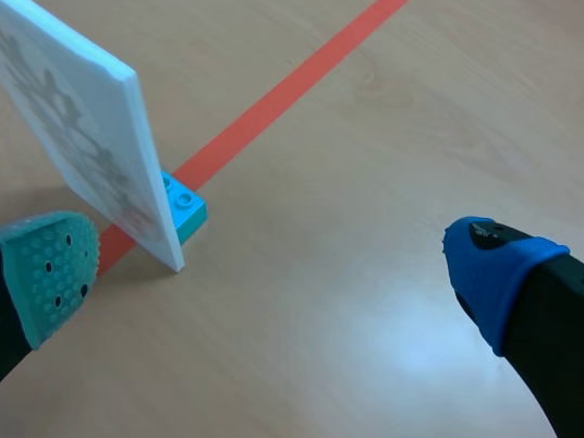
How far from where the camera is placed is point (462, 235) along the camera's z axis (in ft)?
0.327

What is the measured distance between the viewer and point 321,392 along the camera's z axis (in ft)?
0.732

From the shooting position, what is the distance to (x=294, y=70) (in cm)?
32.0

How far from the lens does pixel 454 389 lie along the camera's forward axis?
0.227 metres

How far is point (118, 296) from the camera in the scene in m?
0.239

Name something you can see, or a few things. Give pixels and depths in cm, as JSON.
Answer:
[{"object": "card", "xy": [65, 137], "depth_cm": 18.9}]

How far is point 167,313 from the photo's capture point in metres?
0.237

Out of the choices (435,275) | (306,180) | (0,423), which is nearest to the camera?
(0,423)

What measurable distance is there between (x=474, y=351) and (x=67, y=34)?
240mm

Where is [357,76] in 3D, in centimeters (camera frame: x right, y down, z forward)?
(5.0, -10.8, 32.2)

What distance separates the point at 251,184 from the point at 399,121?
0.388 ft

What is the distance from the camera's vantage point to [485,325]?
9.4cm

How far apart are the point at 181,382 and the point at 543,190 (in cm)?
26.3

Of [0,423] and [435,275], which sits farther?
[435,275]

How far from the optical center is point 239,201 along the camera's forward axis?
269 mm

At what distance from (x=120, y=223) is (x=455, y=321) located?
0.662ft

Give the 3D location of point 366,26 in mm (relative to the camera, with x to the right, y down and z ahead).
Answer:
(61, -158, 347)

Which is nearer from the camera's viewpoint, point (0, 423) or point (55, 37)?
point (55, 37)
